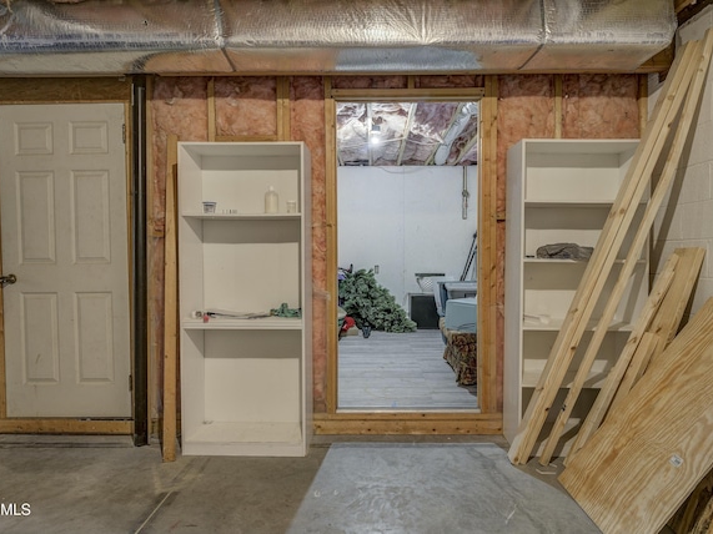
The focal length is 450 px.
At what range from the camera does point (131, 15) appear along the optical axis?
2279 mm

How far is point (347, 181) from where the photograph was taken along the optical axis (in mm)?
7570

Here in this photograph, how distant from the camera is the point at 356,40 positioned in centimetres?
228

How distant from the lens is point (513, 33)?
222 centimetres

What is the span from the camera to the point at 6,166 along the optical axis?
2.81 metres

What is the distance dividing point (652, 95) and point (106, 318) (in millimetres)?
3600

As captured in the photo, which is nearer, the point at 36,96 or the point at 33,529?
the point at 33,529

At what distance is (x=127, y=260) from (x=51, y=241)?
503mm

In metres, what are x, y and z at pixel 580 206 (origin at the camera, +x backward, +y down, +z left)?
(-2.63, -0.36, -1.33)

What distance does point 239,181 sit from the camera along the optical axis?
2781 mm

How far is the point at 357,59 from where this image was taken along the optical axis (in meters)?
2.41

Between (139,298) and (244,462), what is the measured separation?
1160 mm

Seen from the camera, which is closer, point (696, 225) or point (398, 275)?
point (696, 225)

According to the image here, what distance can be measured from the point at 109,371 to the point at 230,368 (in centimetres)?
76

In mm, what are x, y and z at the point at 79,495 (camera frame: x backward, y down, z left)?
(-2146, 1089, 1317)

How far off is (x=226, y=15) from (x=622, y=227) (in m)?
2.28

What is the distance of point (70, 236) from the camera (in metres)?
2.82

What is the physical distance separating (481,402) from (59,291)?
2.73m

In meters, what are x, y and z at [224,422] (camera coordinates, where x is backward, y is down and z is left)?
(-2.80, 0.97, 0.83)

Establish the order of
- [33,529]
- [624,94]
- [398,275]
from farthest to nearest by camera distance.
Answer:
[398,275] → [624,94] → [33,529]

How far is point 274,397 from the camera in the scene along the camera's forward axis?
283cm

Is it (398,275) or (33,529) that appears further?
(398,275)

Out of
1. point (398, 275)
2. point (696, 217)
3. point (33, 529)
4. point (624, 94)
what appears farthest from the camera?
point (398, 275)
